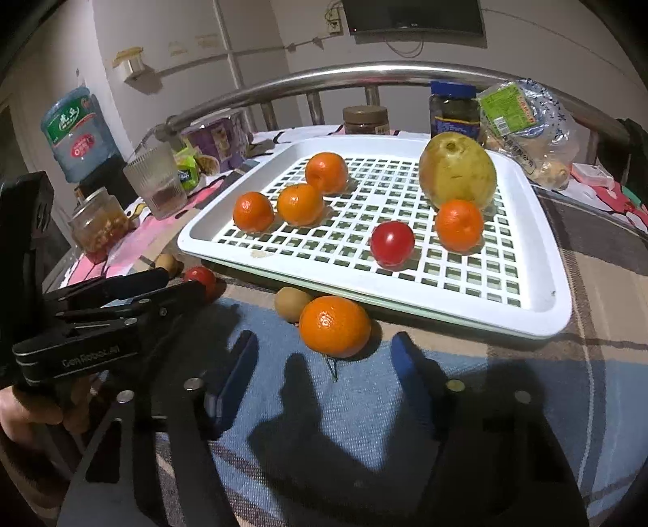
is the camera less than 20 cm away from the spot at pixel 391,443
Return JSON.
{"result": true}
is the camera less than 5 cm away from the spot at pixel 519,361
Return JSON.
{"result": false}
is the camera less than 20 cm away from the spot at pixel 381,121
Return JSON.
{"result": false}
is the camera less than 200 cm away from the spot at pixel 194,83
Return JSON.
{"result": true}
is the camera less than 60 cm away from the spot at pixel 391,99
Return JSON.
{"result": false}
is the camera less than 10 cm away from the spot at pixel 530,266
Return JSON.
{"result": false}
